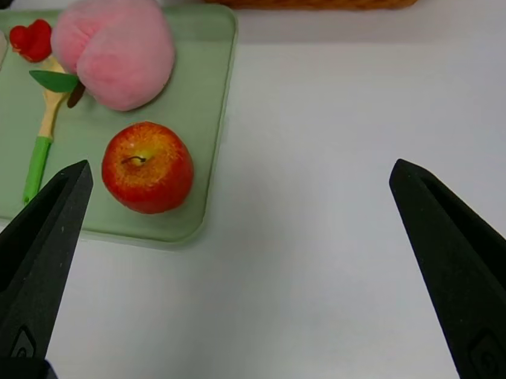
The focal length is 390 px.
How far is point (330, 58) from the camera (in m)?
0.403
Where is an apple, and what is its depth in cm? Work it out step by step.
Position in the image: (148, 166)
Opposite edges: (104, 153), (192, 183)
Size in pixels = √((192 - 104)² + (183 - 153)²) = 93 px
Actual size ≈ 7.9 cm
Distance from the camera = focal length × actual size / size in pixels = 390 × 7.9 / 93 = 33.1 cm
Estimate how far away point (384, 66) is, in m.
0.389
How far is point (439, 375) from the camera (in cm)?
29.3
